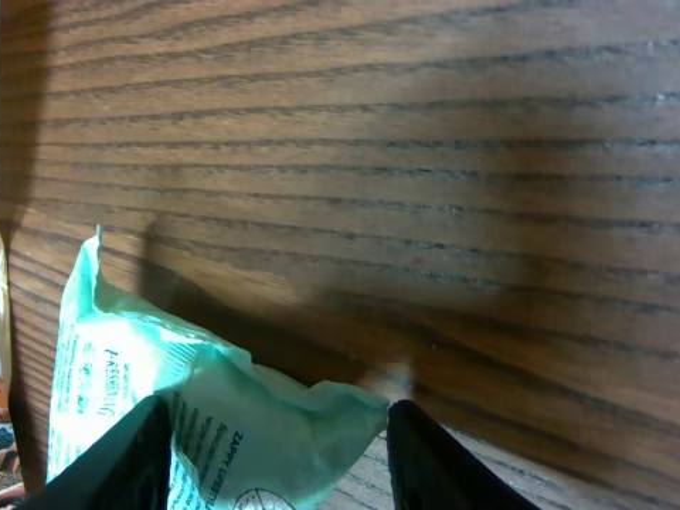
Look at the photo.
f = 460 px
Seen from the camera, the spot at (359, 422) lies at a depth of 0.089 m.
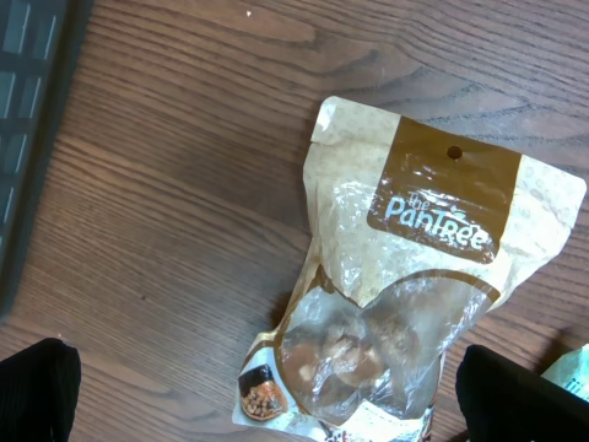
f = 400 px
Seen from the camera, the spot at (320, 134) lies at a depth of 0.229 m.
